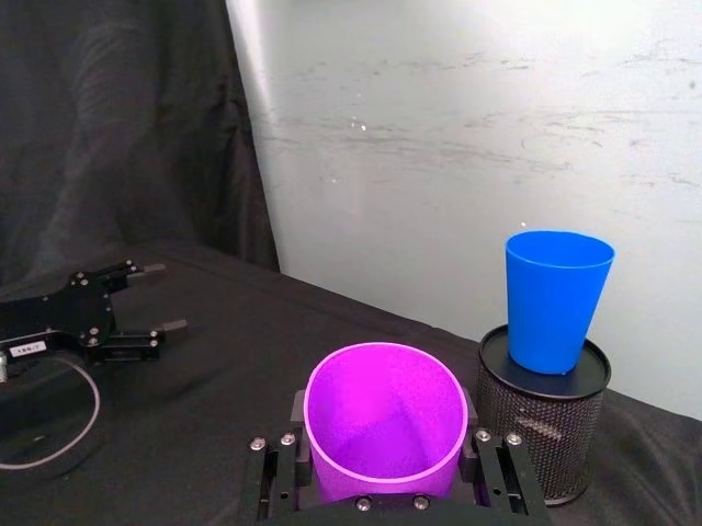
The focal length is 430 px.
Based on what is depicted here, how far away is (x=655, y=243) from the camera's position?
594 millimetres

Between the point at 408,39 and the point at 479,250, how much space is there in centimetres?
37.7

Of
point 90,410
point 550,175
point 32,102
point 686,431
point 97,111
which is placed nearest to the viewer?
point 686,431

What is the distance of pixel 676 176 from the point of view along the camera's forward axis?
0.552 meters

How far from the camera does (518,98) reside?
0.638 m

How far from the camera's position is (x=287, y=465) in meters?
0.131

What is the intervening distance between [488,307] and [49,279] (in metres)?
0.774

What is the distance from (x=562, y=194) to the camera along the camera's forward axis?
64.7cm

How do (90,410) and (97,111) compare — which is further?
(97,111)

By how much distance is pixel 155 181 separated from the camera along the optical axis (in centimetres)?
84.5

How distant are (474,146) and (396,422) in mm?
622

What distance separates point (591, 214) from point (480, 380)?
1.463 feet

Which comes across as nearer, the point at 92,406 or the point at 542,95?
the point at 92,406

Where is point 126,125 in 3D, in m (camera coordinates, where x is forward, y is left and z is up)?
(0.786, 0.411, 0.254)

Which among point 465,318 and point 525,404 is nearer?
point 525,404

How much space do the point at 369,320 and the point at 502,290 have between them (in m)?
0.344

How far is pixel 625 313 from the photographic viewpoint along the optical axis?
2.135 ft

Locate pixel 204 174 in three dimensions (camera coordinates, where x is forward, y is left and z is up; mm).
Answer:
(912, 309, 189)

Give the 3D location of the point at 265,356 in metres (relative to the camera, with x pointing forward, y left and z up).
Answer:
(0.475, 0.093, -0.102)

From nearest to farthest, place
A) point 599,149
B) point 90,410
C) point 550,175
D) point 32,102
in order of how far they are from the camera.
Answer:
1. point 90,410
2. point 599,149
3. point 550,175
4. point 32,102

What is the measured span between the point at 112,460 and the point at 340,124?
27.48 inches

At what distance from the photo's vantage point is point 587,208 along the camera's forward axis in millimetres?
632

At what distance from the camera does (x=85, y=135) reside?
0.750 metres
